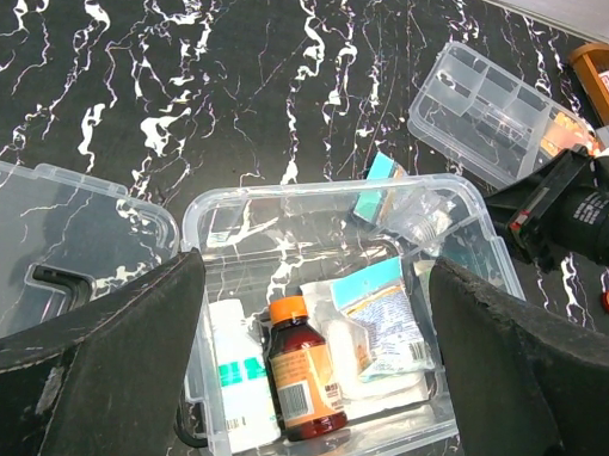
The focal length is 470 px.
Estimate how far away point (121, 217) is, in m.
0.369
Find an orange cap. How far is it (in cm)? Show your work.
Location: (287, 308)
Opposite edges: (270, 313), (305, 304)
Size in pixels = √((305 - 270)² + (313 - 304)²) = 36 px
Actual size ≈ 2.7 cm
Distance from the camera = focal length · actual size / size in pixels = 470 · 2.7 / 36 = 35.2 cm
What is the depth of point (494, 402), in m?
0.092
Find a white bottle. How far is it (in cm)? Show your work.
Location: (247, 401)
Opposite edges: (223, 299), (257, 445)
Size in pixels = √((257 - 223)² + (445 - 299)²) = 150 px
Actual size ≈ 9.8 cm
Distance from the camera = focal length · actual size / size in pixels = 470 · 9.8 / 150 = 30.7 cm
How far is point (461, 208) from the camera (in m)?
0.350
